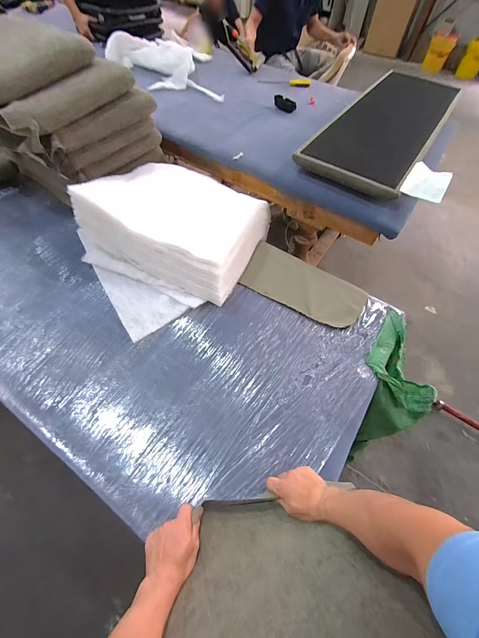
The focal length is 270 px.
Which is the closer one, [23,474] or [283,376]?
[283,376]

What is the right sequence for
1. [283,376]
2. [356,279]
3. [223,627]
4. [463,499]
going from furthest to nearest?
[356,279] > [463,499] > [283,376] > [223,627]

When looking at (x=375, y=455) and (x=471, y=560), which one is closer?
(x=471, y=560)

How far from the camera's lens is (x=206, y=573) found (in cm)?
48.3

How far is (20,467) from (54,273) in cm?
91.5

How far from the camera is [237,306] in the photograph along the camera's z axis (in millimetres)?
872

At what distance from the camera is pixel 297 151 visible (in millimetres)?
1005

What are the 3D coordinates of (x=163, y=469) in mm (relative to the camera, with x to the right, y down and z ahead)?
(-175, 347, 630)

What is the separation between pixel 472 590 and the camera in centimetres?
22.1

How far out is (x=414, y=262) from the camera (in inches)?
69.03

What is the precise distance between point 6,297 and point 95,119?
61.1cm

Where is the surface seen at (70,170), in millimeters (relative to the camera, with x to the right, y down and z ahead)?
(-550, -484, 887)

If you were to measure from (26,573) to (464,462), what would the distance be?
6.159ft

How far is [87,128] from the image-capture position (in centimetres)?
83.3

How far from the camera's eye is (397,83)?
1.330 meters

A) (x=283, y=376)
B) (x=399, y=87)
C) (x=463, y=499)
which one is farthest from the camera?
(x=399, y=87)

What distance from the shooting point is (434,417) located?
131.6 centimetres

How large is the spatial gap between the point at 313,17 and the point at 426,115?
130.2 cm

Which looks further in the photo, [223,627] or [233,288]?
[233,288]

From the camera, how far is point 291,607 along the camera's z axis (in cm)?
36.5

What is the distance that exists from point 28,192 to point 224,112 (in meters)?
0.923

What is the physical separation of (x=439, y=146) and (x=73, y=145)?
4.815 ft

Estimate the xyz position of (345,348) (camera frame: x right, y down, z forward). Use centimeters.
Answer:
(31.3, 8.6, 80.4)
